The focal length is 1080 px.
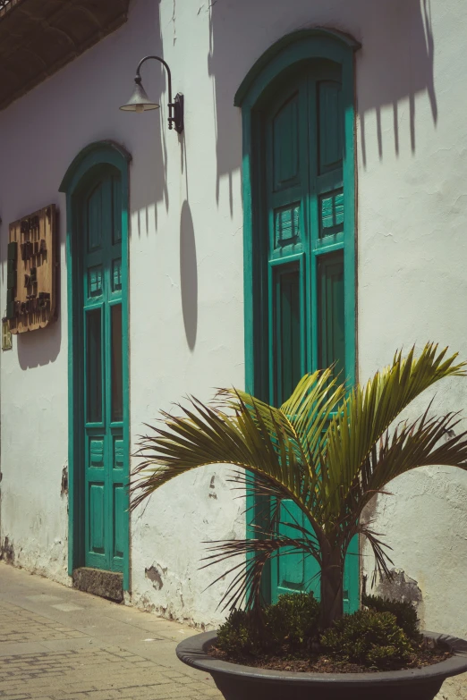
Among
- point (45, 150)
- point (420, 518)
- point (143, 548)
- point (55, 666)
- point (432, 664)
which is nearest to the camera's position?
point (432, 664)

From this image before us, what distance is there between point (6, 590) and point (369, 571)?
4.60 metres

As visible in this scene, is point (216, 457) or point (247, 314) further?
point (247, 314)

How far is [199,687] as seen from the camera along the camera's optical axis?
5809mm

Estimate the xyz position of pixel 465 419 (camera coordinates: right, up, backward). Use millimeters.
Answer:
(1084, -326, -5047)

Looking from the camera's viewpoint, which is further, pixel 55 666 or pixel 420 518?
pixel 55 666

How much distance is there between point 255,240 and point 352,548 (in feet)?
6.93

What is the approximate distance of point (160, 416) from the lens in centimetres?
800

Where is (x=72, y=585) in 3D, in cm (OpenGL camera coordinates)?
(-140, -206, -945)

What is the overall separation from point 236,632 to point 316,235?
9.58ft

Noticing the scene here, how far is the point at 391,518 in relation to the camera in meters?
5.48

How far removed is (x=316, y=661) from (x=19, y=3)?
24.1ft

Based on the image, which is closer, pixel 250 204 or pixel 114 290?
pixel 250 204

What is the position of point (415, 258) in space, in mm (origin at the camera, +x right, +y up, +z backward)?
(910, 456, -5406)

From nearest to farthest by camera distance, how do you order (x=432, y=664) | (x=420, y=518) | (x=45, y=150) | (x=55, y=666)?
1. (x=432, y=664)
2. (x=420, y=518)
3. (x=55, y=666)
4. (x=45, y=150)

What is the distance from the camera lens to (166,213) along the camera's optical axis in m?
8.00

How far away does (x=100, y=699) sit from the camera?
5473 millimetres

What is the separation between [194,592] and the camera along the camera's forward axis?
7398 millimetres

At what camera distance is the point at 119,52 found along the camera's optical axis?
8.89 meters

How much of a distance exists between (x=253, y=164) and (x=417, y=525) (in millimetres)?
2754

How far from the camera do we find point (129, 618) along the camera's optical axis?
310 inches

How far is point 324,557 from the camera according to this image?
4258mm

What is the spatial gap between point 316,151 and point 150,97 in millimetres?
2209
